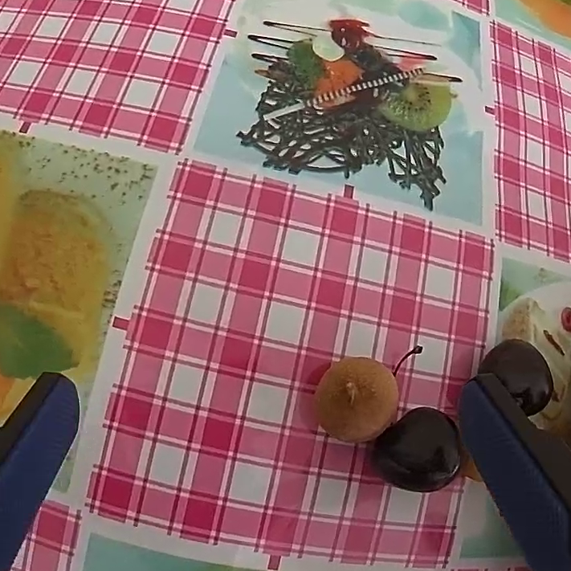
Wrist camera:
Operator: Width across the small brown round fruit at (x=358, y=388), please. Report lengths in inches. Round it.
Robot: Maybe 1 inch.
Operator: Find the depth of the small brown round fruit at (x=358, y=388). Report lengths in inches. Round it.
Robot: Roughly 5 inches from the viewpoint.
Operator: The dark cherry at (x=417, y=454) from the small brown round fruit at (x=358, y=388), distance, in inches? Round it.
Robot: My estimate is 1 inch.
